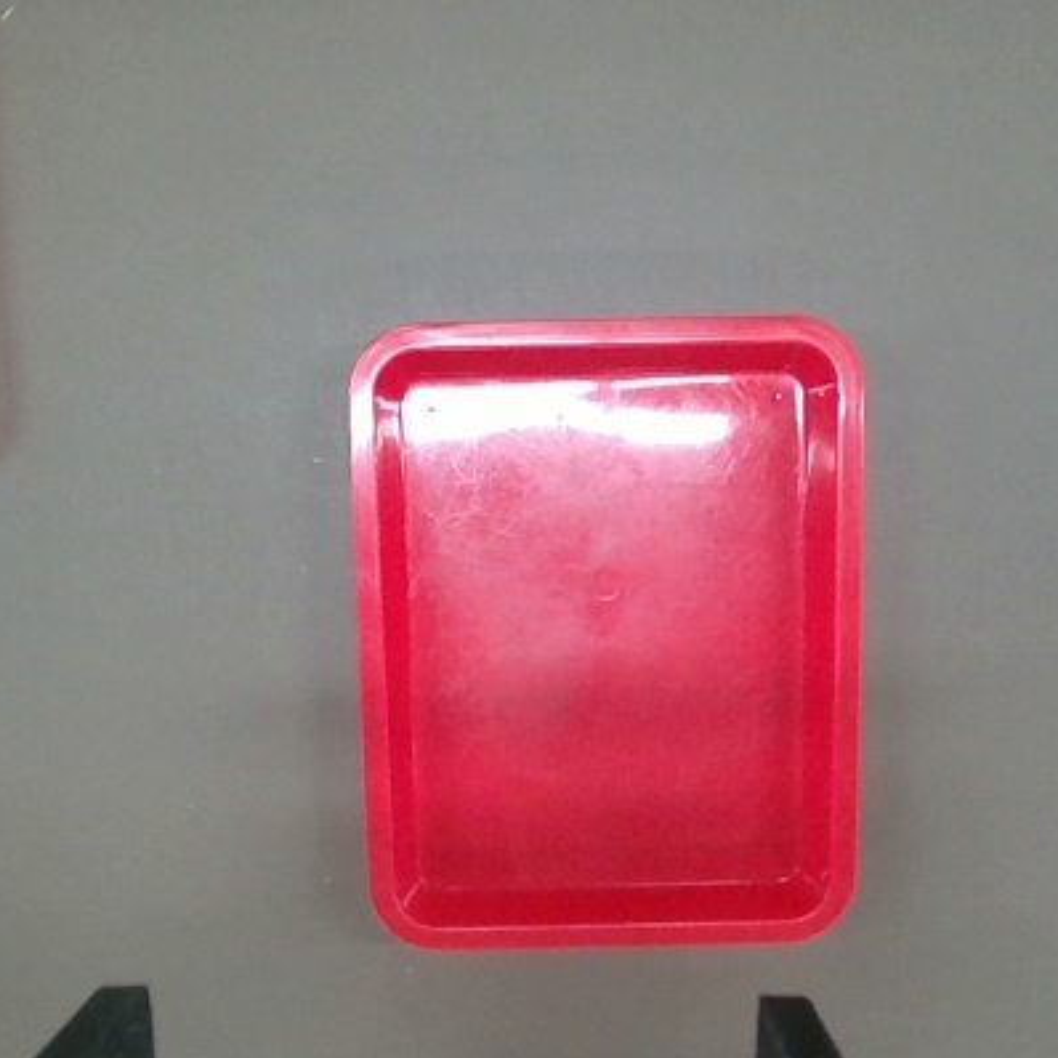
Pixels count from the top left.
Input: What's the camera's distance to the red tray located at <612, 511>?
Output: 22.1 inches
Input: I'm curious how wide the red tray located at <612, 511> is.
Output: 10.3 inches
